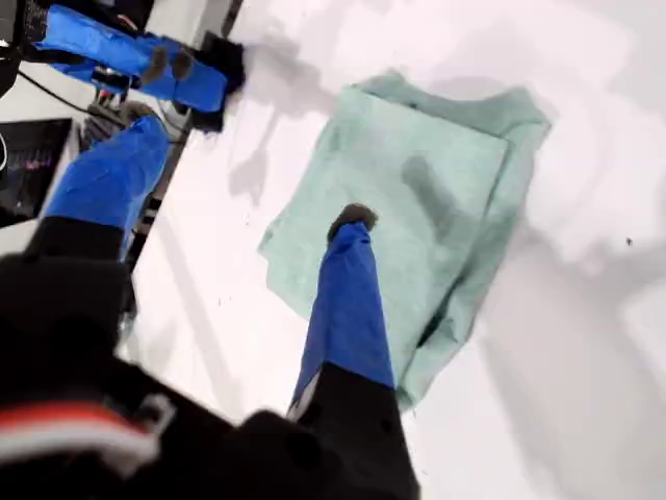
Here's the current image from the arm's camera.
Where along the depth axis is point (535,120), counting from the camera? The depth is 268 millimetres.
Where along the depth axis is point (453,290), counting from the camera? The depth is 285 millimetres.
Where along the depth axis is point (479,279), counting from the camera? The depth is 274 millimetres.
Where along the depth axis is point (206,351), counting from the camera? The depth is 479 millimetres.
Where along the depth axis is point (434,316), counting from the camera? The depth is 290 millimetres.
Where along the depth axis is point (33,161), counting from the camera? The depth is 913 millimetres.
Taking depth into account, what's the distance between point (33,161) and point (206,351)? Close to 646 millimetres.
